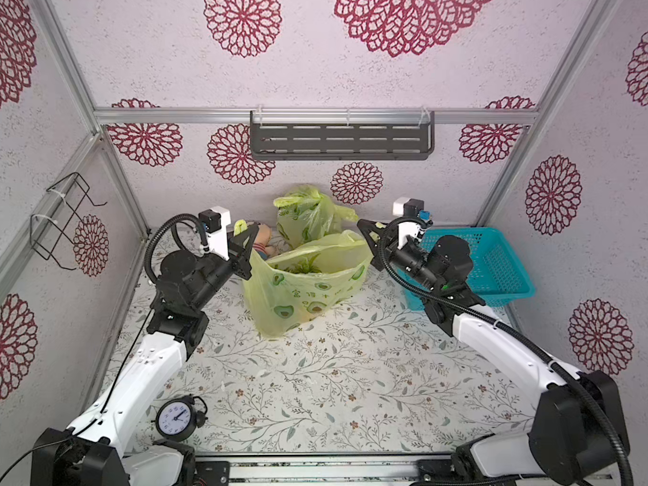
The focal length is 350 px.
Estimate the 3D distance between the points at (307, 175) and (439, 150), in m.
0.403
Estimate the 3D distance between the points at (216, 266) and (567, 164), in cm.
89.5
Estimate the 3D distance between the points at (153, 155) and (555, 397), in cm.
108.9
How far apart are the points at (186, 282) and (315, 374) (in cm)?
49.0
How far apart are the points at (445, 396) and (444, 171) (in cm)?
67.3
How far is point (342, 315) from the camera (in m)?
1.023
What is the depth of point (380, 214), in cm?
124.9
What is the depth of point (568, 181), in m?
0.881
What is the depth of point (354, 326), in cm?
100.4
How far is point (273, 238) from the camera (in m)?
1.214
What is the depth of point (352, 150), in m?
0.954
